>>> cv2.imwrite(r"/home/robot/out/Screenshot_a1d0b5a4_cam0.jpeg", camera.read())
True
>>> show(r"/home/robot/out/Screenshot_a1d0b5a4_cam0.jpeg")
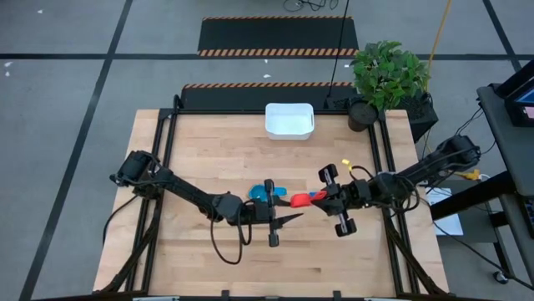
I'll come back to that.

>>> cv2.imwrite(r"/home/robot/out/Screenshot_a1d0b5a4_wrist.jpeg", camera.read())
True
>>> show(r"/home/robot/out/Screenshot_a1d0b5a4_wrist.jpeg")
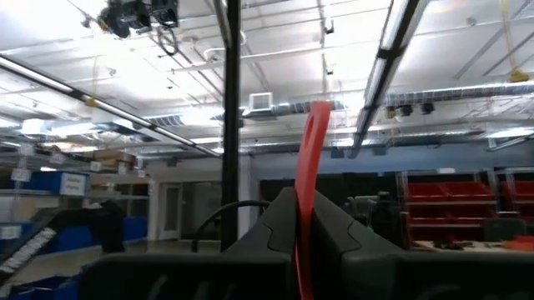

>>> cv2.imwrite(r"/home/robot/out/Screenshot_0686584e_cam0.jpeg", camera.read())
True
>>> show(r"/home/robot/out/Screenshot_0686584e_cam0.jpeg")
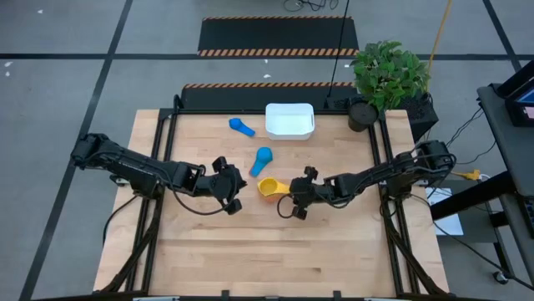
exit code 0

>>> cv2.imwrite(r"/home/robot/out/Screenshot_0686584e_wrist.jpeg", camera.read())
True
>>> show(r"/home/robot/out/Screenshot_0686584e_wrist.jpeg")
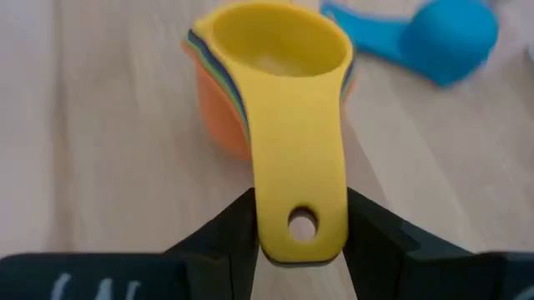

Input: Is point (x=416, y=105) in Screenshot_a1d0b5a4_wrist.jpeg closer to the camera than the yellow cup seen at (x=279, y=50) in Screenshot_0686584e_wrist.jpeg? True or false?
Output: false
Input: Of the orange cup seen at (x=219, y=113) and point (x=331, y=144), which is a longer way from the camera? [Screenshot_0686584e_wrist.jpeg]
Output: the orange cup seen at (x=219, y=113)
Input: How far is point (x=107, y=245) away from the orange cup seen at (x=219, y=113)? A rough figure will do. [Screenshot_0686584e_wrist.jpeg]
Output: 0.1 m
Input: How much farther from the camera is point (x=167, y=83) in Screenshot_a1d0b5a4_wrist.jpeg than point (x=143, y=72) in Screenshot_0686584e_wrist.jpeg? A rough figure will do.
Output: 3.6 m
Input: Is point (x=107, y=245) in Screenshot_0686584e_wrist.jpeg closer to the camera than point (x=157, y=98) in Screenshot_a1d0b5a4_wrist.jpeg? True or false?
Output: true
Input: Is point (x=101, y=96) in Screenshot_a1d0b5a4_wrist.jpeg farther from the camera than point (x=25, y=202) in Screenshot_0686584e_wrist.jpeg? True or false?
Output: true
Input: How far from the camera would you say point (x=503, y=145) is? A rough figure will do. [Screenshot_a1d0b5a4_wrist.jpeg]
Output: 4.4 m
